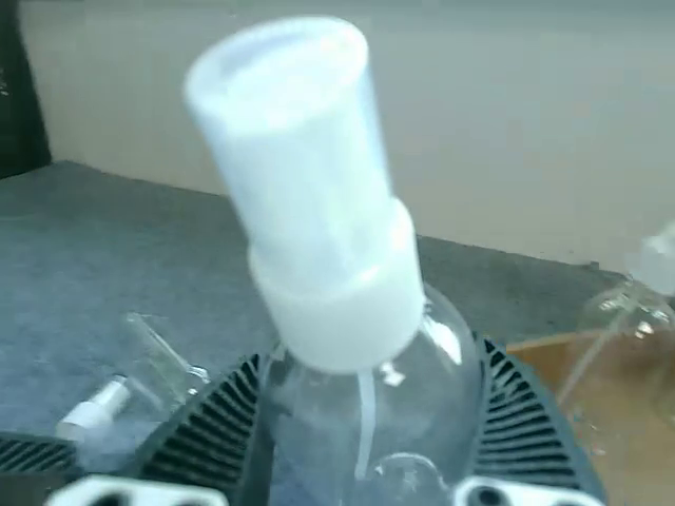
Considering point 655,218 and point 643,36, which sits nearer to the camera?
point 643,36

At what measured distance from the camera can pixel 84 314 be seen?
36.8 cm

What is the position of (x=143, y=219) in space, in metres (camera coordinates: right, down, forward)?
(-0.226, -0.037, 0.523)

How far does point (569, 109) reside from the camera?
392 mm

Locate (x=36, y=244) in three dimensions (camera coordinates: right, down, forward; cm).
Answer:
(-30.9, -1.0, 47.0)

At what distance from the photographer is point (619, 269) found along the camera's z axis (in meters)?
0.429

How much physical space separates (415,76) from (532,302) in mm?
225

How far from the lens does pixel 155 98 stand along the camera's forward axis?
57.9 cm

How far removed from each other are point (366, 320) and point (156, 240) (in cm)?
44.7

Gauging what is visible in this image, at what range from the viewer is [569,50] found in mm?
374

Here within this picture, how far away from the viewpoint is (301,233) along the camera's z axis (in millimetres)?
67

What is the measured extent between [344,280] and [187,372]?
27.1 cm

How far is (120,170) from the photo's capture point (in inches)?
25.93

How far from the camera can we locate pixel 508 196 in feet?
1.457

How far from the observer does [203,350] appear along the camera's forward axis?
331 mm

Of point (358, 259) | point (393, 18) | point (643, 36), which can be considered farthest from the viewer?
point (393, 18)

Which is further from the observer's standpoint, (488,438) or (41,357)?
(41,357)

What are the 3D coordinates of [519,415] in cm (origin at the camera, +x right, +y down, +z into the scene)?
(3.2, 3.1, 9.1)

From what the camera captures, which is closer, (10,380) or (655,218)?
(10,380)

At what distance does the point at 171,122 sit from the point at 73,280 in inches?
10.00

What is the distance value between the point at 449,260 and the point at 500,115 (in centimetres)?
13.6

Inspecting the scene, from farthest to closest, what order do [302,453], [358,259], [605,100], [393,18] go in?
[393,18] → [605,100] → [302,453] → [358,259]

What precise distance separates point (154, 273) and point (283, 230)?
39.2 centimetres
